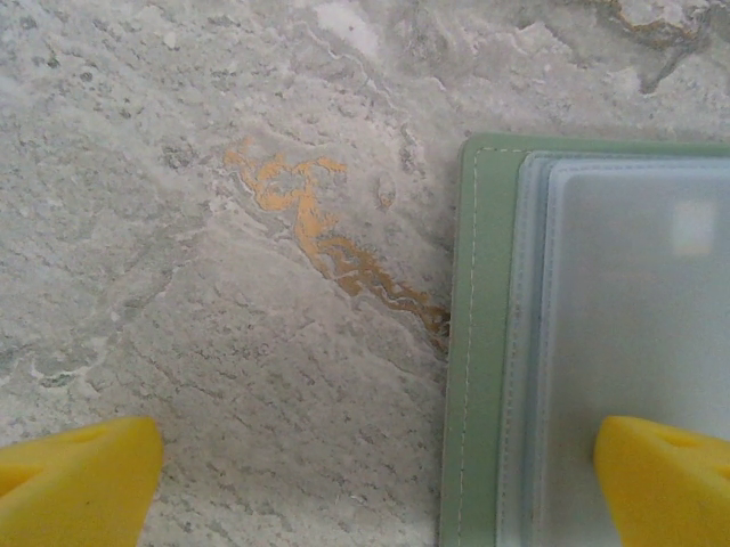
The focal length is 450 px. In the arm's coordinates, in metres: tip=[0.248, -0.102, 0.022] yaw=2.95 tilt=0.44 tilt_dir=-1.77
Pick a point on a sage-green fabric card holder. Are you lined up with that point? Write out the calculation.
Sage-green fabric card holder: pixel (475, 501)
Spot straight below the gripper: (376, 426)
Offset right in the picture ≈ 0.023 m
Offset up in the picture ≈ -0.017 m
Picture right, in the arm's axes = (cos(yaw), sin(yaw)) = (cos(2.95), sin(2.95)) = (-0.982, 0.190)
Picture up, in the arm's axes = (-sin(yaw), cos(yaw)) = (-0.190, -0.982)
Move = offset right × picture right + offset up × picture up = 0.023 × (-0.982, 0.190) + (-0.017) × (-0.190, -0.982) = (-0.019, 0.021) m
Target = tip + move = (0.248, -0.102) + (-0.019, 0.021) = (0.229, -0.081) m
Distance to move = √((-0.019)² + 0.021²) = 0.028 m
Lined up (within 0.02 m)? 0.028 ≥ 0.02, so no
